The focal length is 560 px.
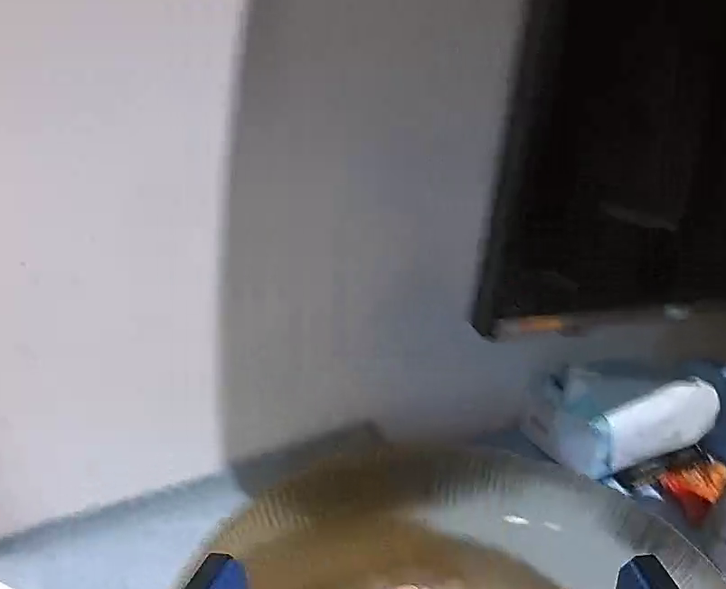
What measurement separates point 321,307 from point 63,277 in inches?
5.72

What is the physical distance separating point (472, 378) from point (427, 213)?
13.9cm

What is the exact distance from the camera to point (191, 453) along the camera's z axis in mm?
316

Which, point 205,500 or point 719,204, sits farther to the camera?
point 205,500

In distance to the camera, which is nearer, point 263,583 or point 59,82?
point 59,82

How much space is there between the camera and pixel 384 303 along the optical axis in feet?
1.114

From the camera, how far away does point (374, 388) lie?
36.2 cm

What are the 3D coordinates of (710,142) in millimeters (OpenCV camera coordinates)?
(182, -93, 252)

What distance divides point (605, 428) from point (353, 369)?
0.615ft

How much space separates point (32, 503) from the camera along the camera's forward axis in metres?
0.272

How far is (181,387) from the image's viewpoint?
0.297 metres

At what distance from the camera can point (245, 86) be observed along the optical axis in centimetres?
25.2

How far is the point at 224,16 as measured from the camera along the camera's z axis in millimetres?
233

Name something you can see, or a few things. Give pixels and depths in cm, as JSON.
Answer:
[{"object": "bowl", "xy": [289, 523], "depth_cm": 25.2}]

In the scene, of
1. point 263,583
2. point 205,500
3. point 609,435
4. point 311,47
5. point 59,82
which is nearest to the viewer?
point 59,82

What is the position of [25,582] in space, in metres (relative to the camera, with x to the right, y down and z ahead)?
(-0.204, 0.152, 0.249)

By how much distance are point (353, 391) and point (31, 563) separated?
23.5 centimetres

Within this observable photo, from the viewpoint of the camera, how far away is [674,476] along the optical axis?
382mm
